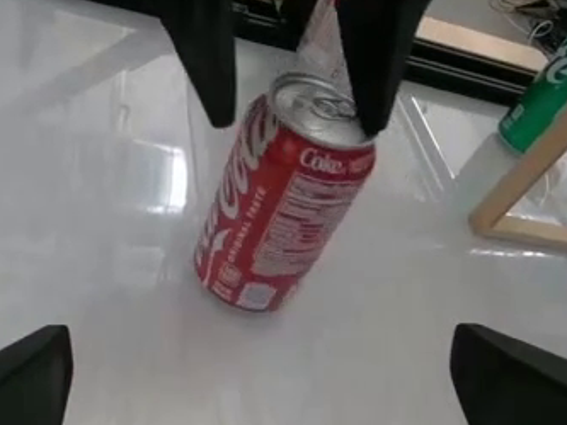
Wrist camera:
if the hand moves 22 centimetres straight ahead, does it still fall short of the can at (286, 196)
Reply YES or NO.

NO

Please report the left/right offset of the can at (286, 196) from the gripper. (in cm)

right: 2

